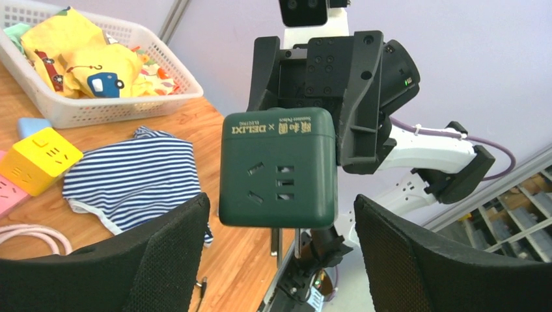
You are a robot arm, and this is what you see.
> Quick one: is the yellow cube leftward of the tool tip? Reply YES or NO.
YES
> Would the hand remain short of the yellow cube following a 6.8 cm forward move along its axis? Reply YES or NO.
YES
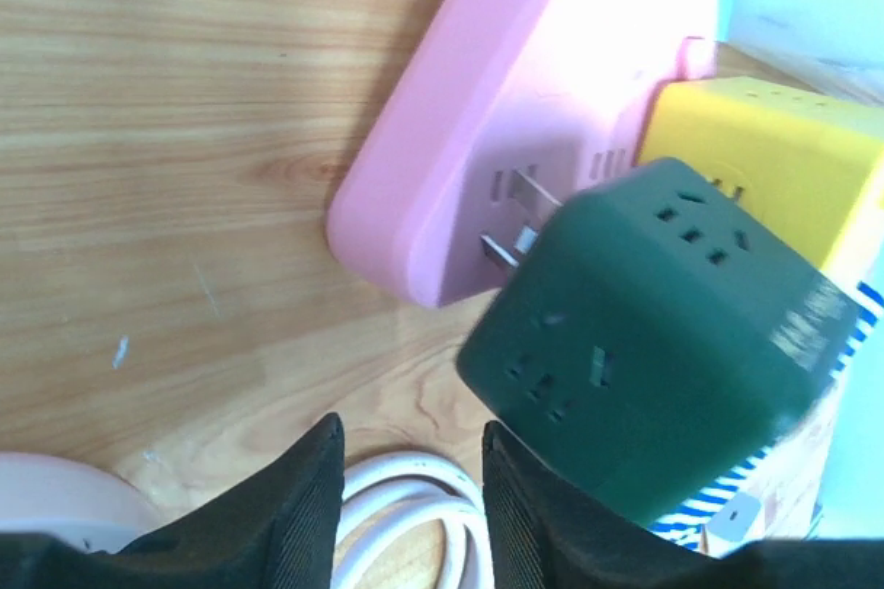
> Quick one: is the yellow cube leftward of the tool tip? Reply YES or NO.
NO
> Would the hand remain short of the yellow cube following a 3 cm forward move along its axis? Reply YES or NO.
YES
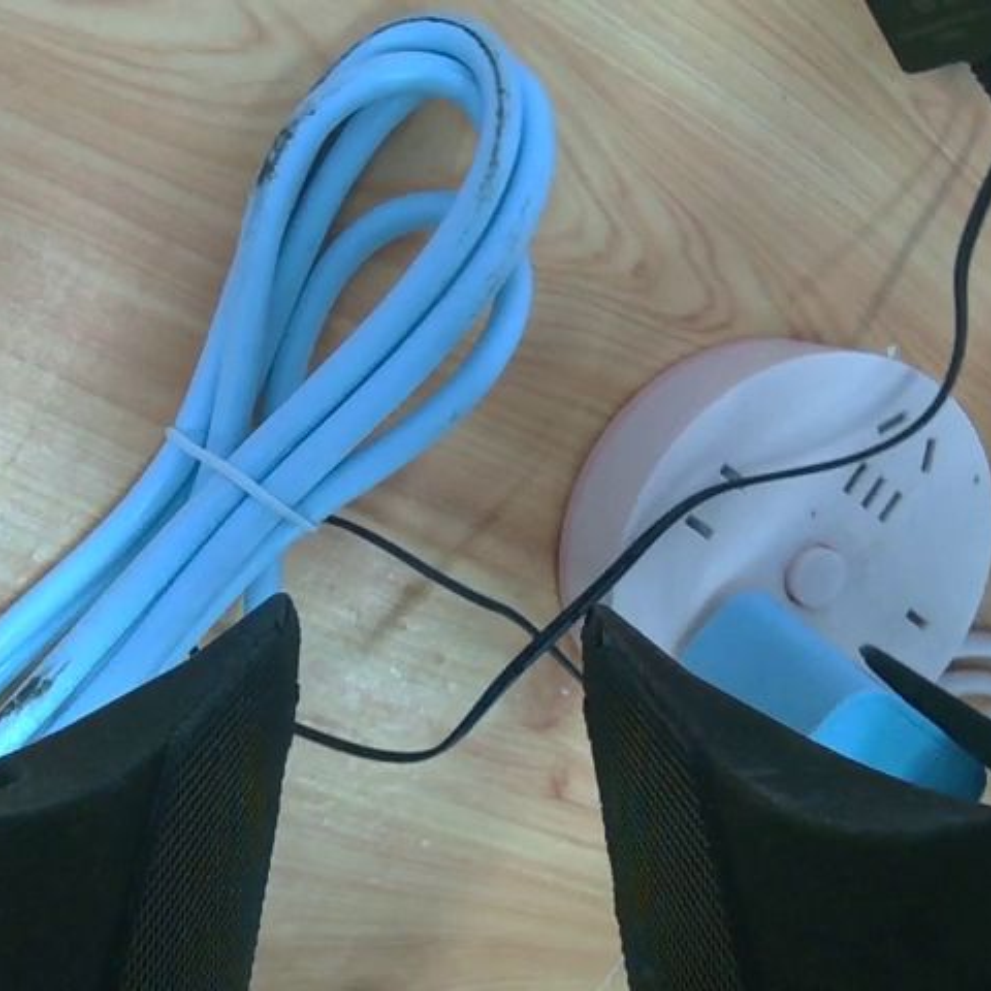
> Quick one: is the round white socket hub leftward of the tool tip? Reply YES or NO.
NO
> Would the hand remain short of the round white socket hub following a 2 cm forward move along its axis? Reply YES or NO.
YES
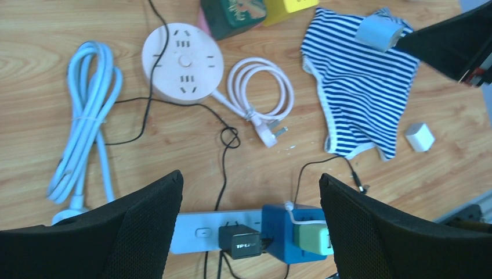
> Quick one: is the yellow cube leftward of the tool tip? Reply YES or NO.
NO
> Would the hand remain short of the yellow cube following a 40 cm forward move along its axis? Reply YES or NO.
NO
